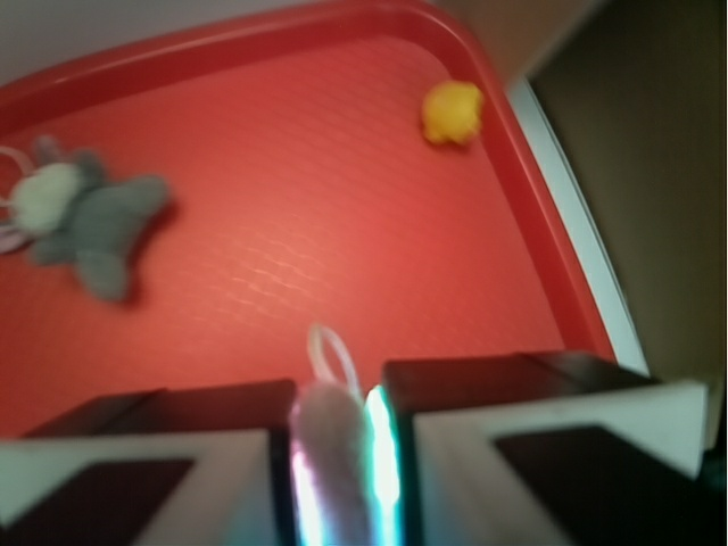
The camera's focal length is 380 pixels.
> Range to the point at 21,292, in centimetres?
16 centimetres
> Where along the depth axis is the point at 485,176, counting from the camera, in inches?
8 inches
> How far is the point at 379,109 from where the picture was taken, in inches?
8 inches
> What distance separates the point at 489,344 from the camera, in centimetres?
20 centimetres
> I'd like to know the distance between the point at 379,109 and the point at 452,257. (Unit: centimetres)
9 centimetres
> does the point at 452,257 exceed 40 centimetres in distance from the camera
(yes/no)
no
